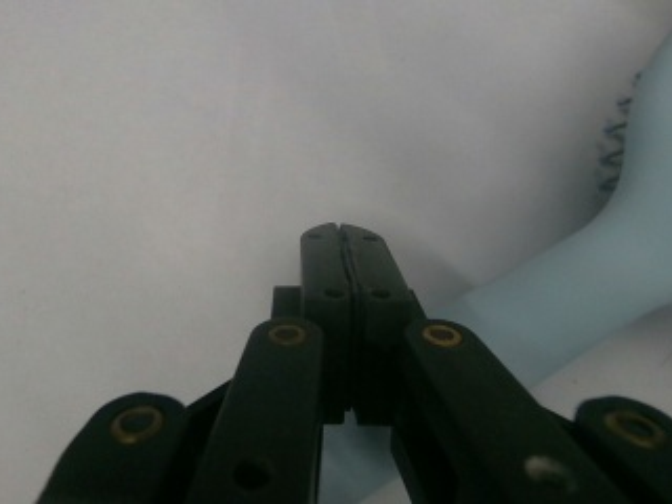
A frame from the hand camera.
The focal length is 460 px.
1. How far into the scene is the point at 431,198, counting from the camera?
approximately 12.6 cm
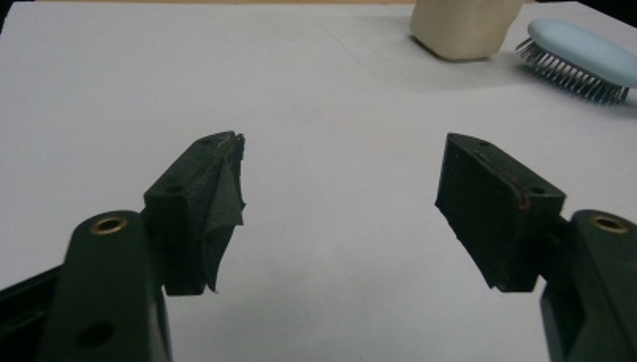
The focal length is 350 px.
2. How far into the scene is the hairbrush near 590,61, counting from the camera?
approximately 31.3 cm
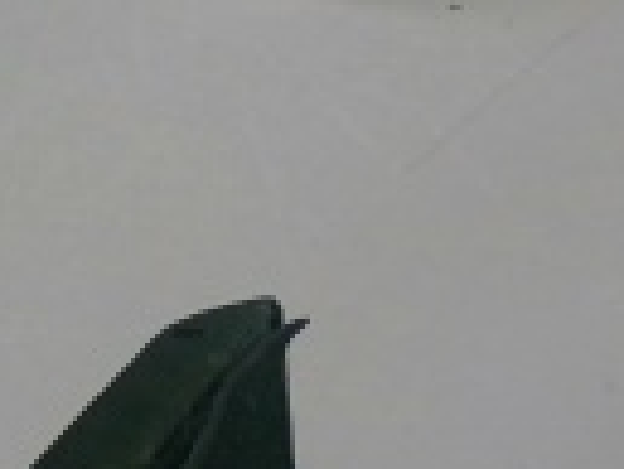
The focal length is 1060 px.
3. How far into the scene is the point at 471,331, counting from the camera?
approximately 19.3 cm
